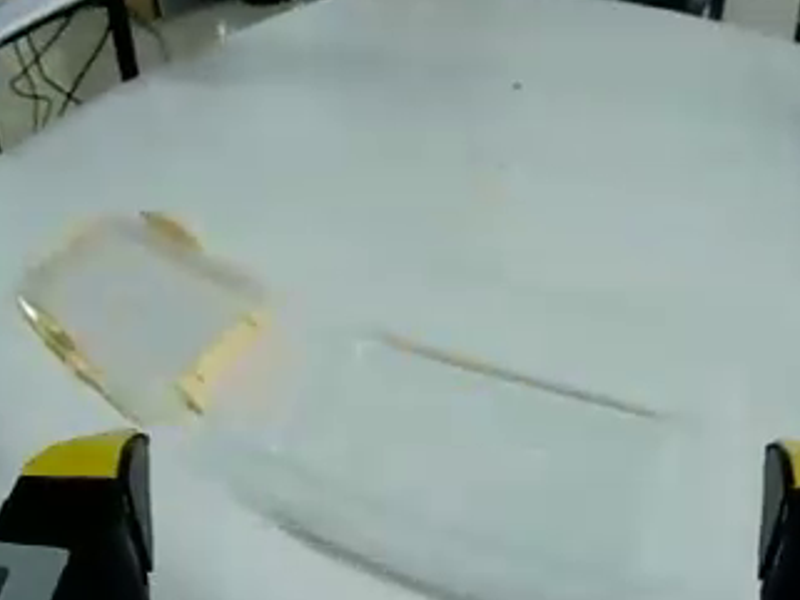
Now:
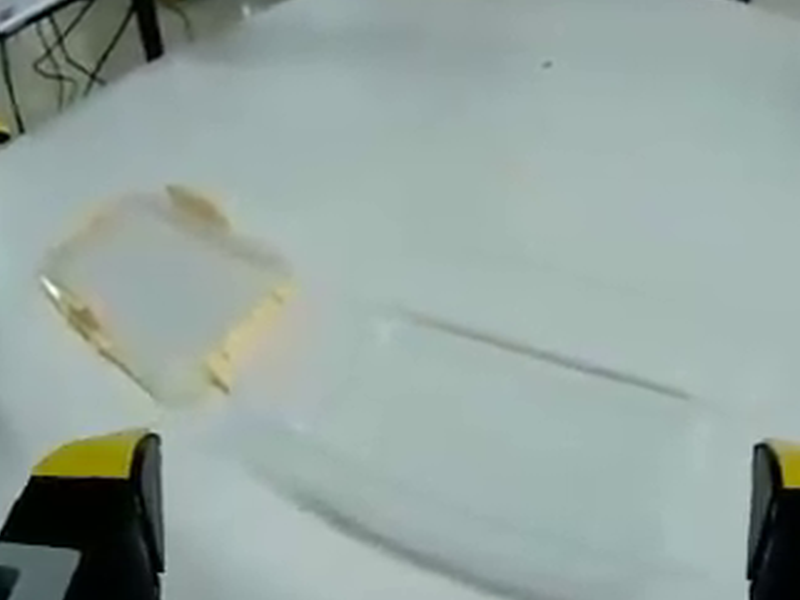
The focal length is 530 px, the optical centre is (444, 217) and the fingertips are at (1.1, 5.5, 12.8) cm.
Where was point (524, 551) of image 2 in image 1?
[502, 568]
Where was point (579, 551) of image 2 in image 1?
[557, 568]
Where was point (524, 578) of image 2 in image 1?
[502, 596]
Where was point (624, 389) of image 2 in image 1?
[596, 409]
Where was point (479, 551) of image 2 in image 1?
[457, 569]
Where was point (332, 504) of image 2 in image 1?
[308, 523]
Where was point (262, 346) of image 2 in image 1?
[236, 369]
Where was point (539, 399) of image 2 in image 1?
[512, 420]
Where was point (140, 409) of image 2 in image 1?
[120, 423]
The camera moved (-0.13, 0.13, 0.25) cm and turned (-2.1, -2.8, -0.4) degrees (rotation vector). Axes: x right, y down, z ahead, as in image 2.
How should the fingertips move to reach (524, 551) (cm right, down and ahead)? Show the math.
Same point in image 1: (502, 568)
Lens distortion: too large to triangulate
Estimated depth: about 16.2 cm
Right of the camera: about 2.9 cm
Down from the camera: about 12.1 cm
Offset = (right, down, depth) - fingertips = (2.9, 12.1, 16.2) - (1.1, 5.5, 12.8) = (1.8, 6.6, 3.4) cm
Between the fingers? no
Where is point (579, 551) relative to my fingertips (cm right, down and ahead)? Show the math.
Same point in image 1: (557, 568)
Lens distortion: too large to triangulate
Estimated depth: about 16.0 cm
Right of the camera: about 4.9 cm
Down from the camera: about 12.1 cm
Offset = (right, down, depth) - fingertips = (4.9, 12.1, 16.0) - (1.1, 5.5, 12.8) = (3.8, 6.6, 3.2) cm
Between the fingers? no
